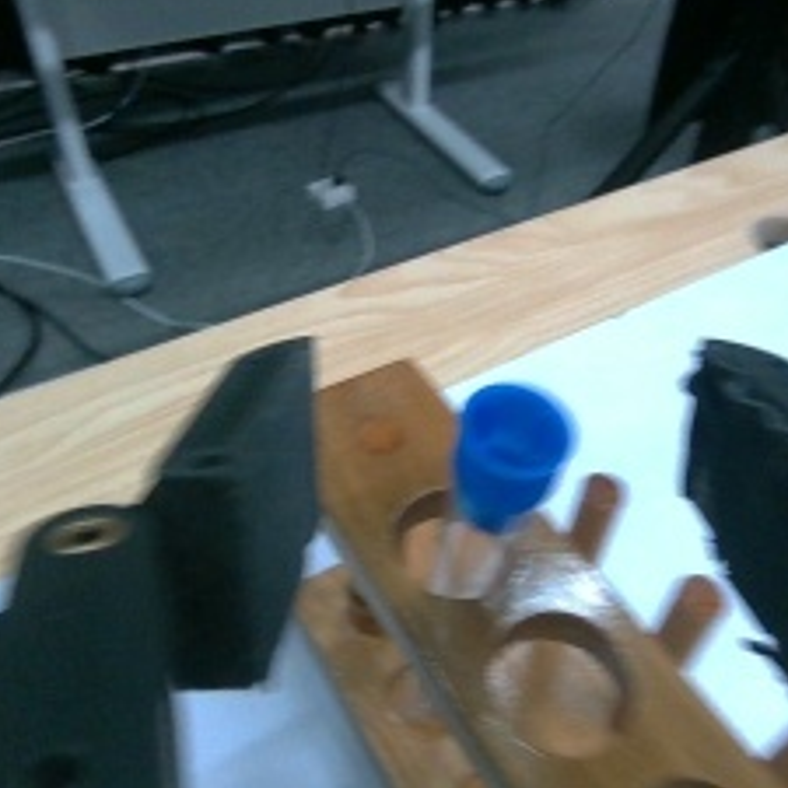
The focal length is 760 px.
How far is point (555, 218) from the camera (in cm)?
40.7
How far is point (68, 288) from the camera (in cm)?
128.3
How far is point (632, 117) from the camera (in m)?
1.852
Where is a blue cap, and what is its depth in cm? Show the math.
Position in the image: (513, 446)
Endpoints: (514, 386), (514, 520)
Apparent size = 520 - 386 = 134 px
Actual size: about 1.9 cm
Distance from the camera = focal length * actual size / apparent size = 760 * 1.9 / 134 = 10.8 cm
